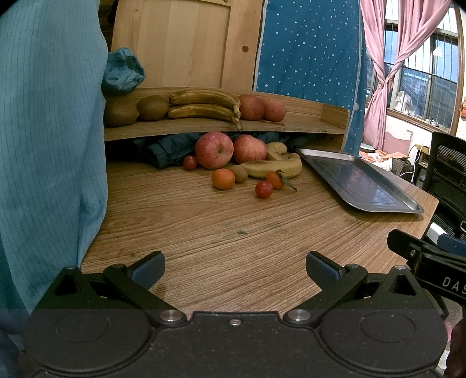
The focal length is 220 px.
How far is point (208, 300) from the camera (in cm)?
14.7
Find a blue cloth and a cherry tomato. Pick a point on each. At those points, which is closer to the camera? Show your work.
Blue cloth: pixel (313, 47), depth: about 52.0 cm
Cherry tomato: pixel (264, 188), depth: about 29.1 cm
Comparison: 29.1 < 52.0
Closer to the camera: cherry tomato
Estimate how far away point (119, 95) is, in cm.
32.7
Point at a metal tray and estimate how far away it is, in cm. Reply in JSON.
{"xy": [360, 185], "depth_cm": 38.9}
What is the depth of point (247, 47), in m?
0.45
